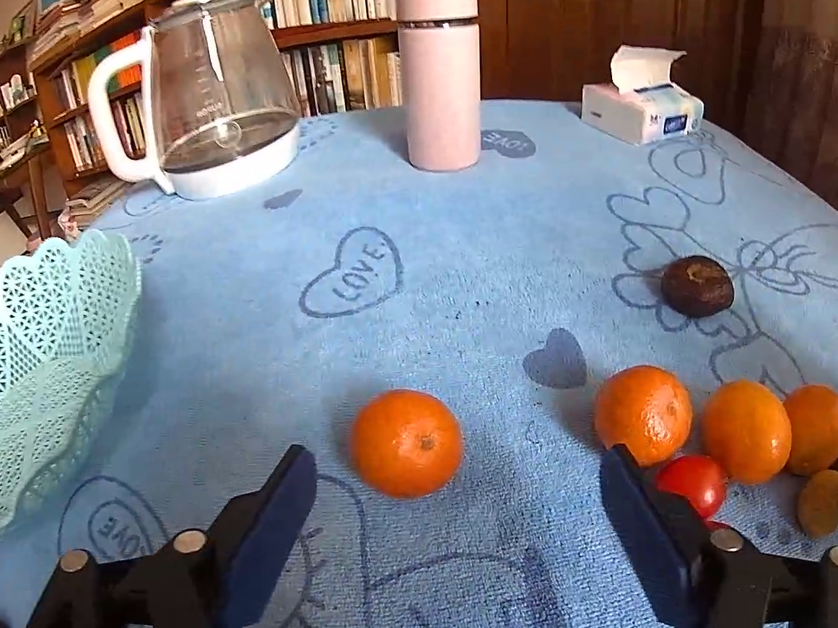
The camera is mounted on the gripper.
In a depth map from this camera where larger values mean farther, would the pink flask have a smaller value than the lone orange near (406, 442)?
[1] yes
[2] no
Answer:
2
In standard image coordinates, where y grows downward, which of the pink flask or the lone orange near (406, 442) has the larger y value?
[1] the pink flask
[2] the lone orange
Answer:
2
Suppose a robot must pull the tissue box near (642, 107), not push it, so it lines up with the image centre. Which side of the tissue box near (642, 107) should the gripper hold, right or left?
[1] right
[2] left
Answer:
2
Rotating the picture 90 degrees counterclockwise, which would sit farther left, the pink flask or the lone orange near (406, 442)?
[1] the pink flask
[2] the lone orange
Answer:
1
Does the pink flask fail to be farther from the camera than the lone orange near (406, 442)?
[1] yes
[2] no
Answer:
2
